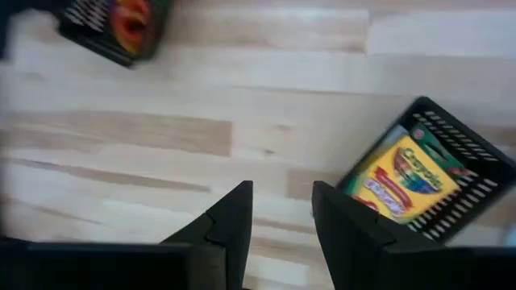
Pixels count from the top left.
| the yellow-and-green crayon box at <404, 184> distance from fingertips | 21 cm |
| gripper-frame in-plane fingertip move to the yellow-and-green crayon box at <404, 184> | right 14 cm, then down 7 cm |
